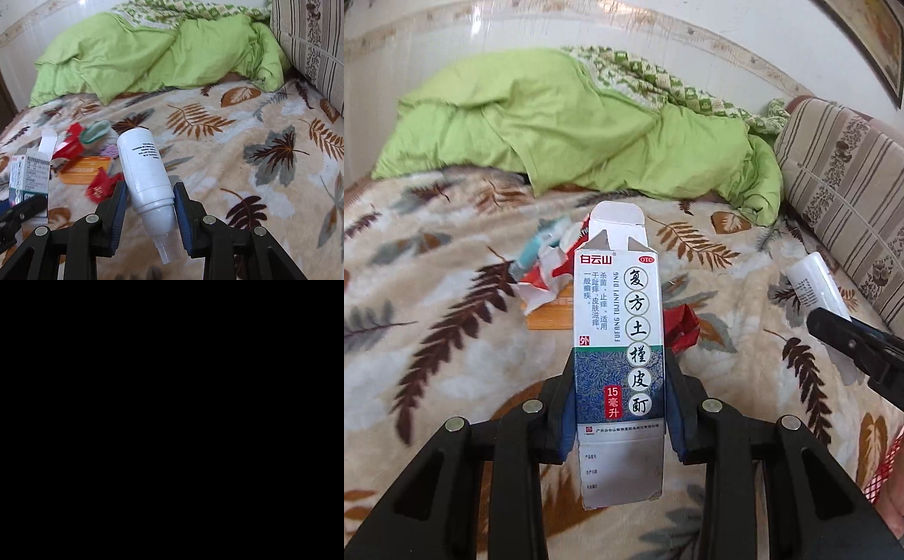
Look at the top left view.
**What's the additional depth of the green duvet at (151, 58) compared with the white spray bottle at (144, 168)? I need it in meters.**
About 0.406 meters further away.

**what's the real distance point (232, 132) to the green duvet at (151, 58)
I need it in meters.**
Approximately 0.361 meters.

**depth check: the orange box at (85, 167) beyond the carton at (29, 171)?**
Yes

